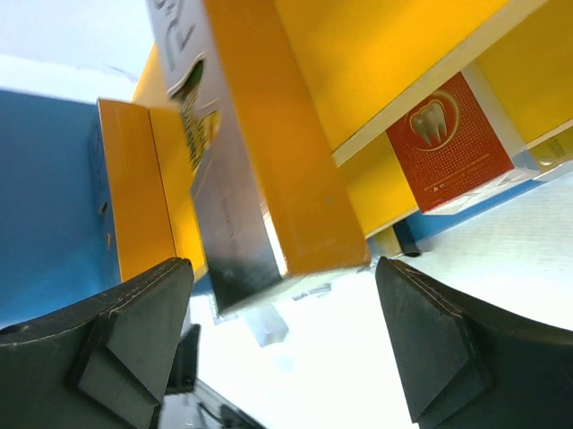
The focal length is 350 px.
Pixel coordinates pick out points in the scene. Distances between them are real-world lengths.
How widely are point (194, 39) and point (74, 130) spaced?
0.756ft

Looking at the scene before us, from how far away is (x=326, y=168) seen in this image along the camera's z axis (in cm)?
13.0

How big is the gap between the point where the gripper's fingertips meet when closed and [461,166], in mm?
118

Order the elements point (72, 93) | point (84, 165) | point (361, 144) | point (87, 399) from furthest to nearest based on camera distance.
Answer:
point (72, 93), point (84, 165), point (361, 144), point (87, 399)

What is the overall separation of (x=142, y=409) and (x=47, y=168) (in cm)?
25.9

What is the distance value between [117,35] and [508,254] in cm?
72.9

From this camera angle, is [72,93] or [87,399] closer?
[87,399]

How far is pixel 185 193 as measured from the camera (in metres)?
0.25

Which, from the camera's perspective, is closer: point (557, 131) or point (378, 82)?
point (378, 82)

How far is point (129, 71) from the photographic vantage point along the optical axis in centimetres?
81.8

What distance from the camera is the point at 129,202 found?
0.843 feet

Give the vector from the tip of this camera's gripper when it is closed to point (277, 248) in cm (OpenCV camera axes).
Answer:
(0.1, -0.8, -4.4)

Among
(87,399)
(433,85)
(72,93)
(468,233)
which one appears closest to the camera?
(87,399)

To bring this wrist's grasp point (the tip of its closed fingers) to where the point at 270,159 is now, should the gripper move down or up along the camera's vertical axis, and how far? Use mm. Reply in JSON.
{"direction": "up", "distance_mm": 37}

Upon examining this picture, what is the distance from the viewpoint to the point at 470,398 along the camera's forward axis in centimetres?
7.5

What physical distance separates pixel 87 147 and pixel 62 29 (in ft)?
1.56

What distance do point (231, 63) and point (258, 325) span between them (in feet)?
1.70

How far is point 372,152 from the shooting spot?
28.6 cm

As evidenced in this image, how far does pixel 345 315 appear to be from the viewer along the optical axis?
49.5cm

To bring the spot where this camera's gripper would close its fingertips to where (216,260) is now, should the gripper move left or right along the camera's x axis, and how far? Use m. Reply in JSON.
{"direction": "left", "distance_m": 0.023}

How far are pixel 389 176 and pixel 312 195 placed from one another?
0.562 ft

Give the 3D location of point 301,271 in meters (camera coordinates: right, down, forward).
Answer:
(0.005, 0.017, 0.105)

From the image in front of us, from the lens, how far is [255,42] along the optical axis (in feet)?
0.47

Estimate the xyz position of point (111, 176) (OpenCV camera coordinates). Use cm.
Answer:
(-12.8, -2.7, 25.9)

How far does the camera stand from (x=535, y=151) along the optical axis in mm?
275

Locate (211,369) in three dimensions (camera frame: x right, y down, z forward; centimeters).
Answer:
(-16.8, 36.1, 80.8)

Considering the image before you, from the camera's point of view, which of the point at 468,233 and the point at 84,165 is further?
the point at 468,233
